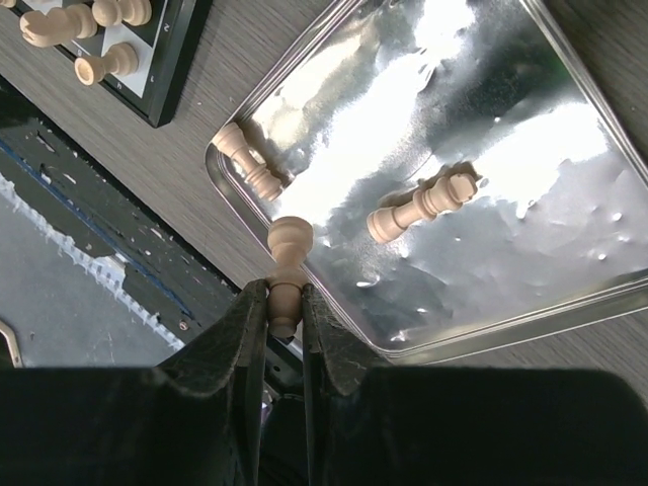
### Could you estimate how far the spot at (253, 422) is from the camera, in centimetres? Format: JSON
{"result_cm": 9.2}

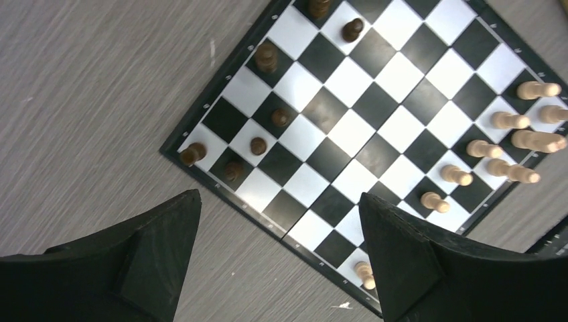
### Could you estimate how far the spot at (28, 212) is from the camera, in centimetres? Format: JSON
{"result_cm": 28.9}

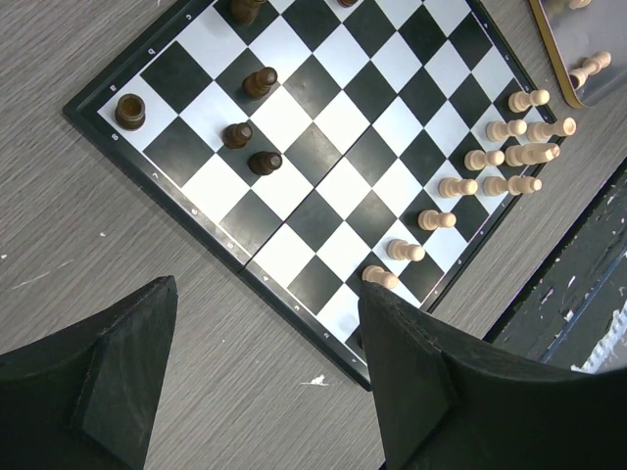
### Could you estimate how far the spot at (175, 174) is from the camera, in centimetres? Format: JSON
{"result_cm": 25.3}

